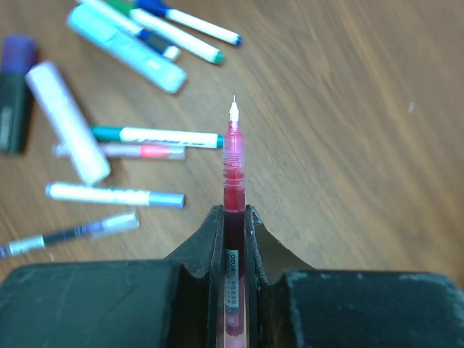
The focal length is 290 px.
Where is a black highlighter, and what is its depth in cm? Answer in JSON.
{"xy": [19, 47], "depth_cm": 25.3}
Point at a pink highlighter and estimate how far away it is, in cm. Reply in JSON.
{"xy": [46, 83], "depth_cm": 24.7}
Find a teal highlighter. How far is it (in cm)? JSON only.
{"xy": [126, 48], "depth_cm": 25.5}
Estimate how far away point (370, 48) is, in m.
0.277
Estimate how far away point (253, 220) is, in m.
0.119
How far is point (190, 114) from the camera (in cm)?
26.8
